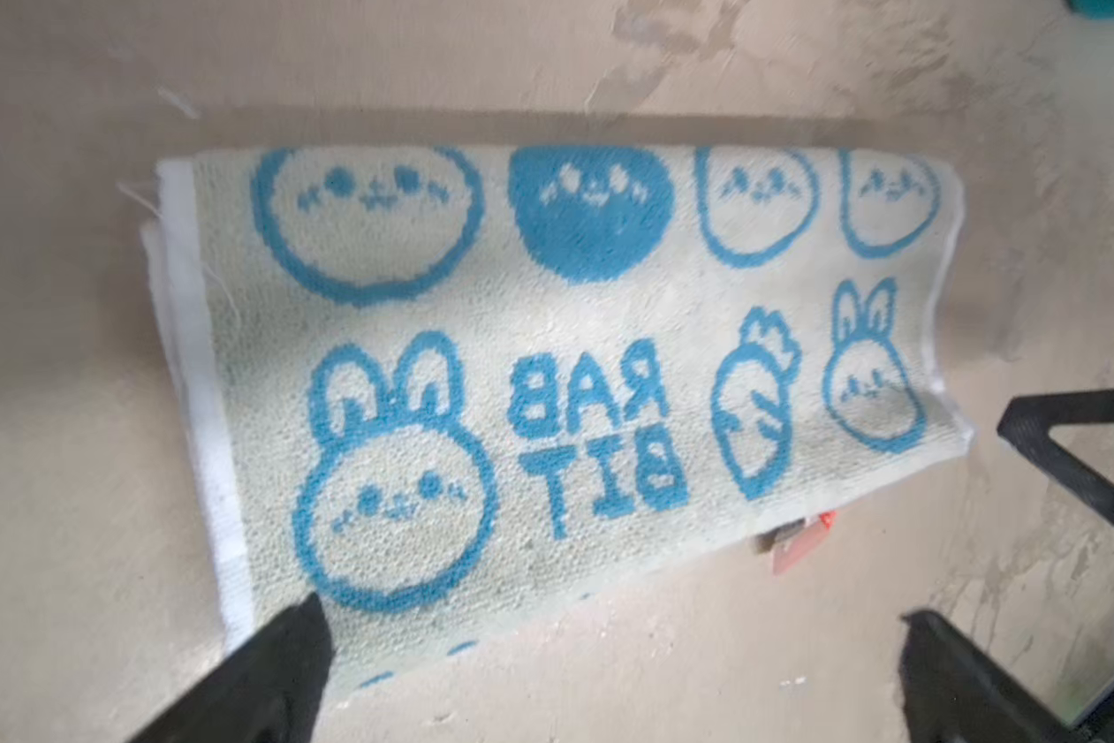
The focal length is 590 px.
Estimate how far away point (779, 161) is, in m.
0.196
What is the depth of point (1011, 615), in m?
0.327
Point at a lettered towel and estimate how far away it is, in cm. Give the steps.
Location: (530, 369)
Edge pixels: (552, 147), (564, 602)
Size in the image = √((564 − 552)² + (602 − 147)²) = 455 px
Physical size ≈ 12.0 cm
Distance = focal length × physical size ÷ size in the image = 590 × 12.0 ÷ 455 = 15.6 cm
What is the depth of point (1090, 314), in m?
0.345
